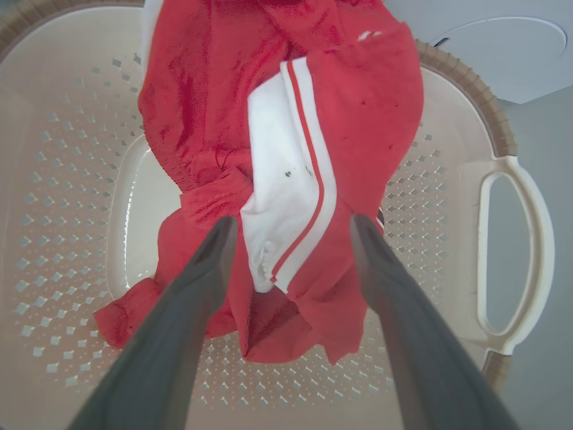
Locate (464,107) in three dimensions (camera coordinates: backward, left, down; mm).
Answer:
(-192, -121, -73)

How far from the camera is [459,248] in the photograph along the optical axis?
220mm

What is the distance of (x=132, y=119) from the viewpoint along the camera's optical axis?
235mm

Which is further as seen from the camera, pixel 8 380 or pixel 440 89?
pixel 440 89

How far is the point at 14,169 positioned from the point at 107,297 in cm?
12.1

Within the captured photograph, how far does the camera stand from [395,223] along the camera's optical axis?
283 millimetres

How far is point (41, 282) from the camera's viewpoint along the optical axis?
184 mm

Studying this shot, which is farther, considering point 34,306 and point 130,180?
point 130,180

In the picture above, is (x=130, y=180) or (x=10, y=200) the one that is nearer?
(x=10, y=200)

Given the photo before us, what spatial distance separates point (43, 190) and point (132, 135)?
8.5 centimetres

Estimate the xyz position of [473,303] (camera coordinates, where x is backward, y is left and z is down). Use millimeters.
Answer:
(-199, -130, 61)

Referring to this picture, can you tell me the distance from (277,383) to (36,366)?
0.474 ft

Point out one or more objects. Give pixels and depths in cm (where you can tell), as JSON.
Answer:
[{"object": "clothes", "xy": [360, 119]}, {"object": "basket", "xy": [67, 208], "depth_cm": 20.6}]

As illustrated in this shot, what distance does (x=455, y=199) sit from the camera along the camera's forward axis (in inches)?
8.88

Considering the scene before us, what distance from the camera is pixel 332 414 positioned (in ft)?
0.610

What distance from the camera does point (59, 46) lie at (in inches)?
6.19

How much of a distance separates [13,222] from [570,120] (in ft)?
1.936

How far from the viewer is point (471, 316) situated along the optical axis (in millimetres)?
199
